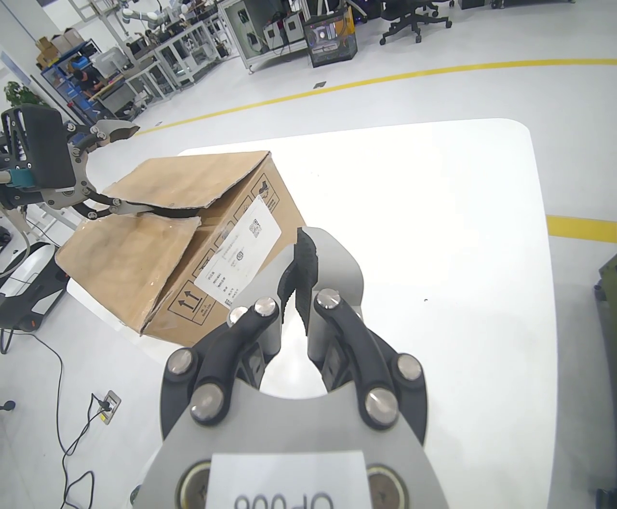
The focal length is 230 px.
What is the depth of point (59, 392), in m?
1.190
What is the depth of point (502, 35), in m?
1.694
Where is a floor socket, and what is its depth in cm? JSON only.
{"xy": [111, 400], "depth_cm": 105.8}
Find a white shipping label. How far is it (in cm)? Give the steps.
Location: (235, 255)
Edge pixels: (211, 296), (271, 215)
Size in pixels = sqrt((271 - 211)^2 + (296 - 215)^2) = 101 px
Real size ≈ 12.6 cm
Depth = focal length * real size / size in pixels = 230 * 12.6 / 101 = 28.7 cm
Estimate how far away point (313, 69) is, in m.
2.505
